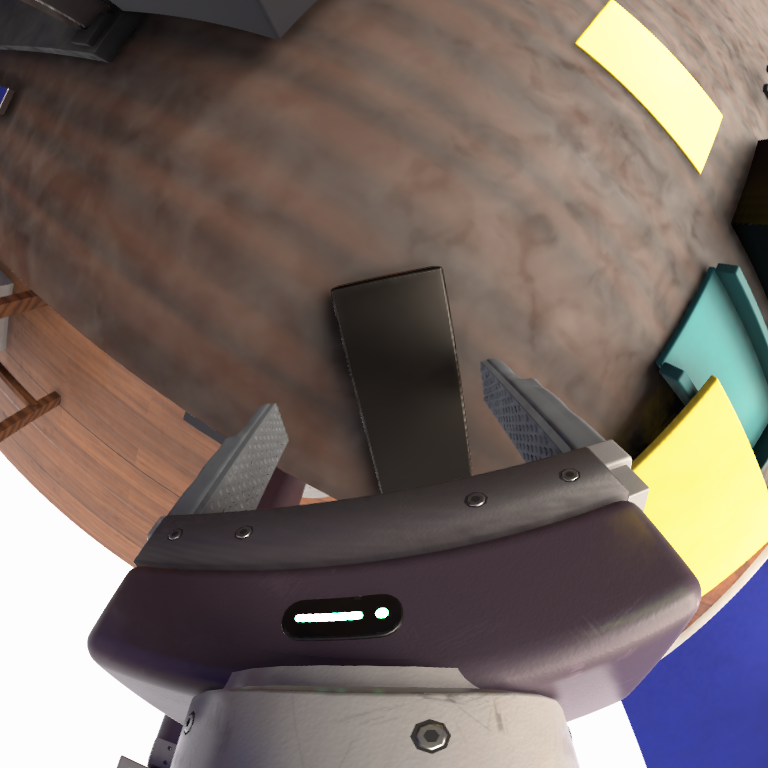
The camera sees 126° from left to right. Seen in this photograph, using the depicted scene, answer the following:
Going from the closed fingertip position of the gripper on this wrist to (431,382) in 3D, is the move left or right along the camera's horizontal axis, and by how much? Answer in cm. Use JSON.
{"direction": "right", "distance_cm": 2.8}

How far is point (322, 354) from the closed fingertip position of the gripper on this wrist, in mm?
54

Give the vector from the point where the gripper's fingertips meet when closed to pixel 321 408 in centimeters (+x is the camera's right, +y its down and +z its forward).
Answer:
(-3.9, 0.6, 4.0)

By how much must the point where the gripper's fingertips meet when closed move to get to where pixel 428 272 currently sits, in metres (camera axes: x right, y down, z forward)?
(0.025, -0.067, -0.013)

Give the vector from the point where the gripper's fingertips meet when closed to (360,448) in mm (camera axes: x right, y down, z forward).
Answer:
(-14, 34, 50)

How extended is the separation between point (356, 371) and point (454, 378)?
0.054 m

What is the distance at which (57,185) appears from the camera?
162mm

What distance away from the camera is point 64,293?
19.3 centimetres

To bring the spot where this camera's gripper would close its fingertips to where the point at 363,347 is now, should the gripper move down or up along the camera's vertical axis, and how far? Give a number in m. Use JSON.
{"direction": "up", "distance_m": 0.029}

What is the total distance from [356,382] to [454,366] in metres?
0.055

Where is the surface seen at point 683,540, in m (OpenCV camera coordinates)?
(0.314, 0.164, 0.246)

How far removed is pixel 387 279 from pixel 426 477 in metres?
0.122

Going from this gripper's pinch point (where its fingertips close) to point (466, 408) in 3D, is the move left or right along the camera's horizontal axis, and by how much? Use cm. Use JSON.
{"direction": "right", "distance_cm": 5.6}

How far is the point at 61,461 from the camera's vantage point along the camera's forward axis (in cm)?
113.6

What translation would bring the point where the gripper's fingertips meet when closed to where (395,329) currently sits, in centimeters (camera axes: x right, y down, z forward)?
(0.8, -3.9, -0.2)

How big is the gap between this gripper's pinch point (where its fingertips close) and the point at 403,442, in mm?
35

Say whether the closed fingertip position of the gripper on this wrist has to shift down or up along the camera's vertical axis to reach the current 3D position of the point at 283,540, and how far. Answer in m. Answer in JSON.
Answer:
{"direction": "down", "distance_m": 0.022}

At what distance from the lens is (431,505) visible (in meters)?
0.067

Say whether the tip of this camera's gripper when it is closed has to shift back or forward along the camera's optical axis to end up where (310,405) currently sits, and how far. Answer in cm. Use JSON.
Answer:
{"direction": "forward", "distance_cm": 3.9}

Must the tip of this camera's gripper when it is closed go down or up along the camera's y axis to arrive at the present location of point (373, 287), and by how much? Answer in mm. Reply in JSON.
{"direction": "up", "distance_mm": 60}
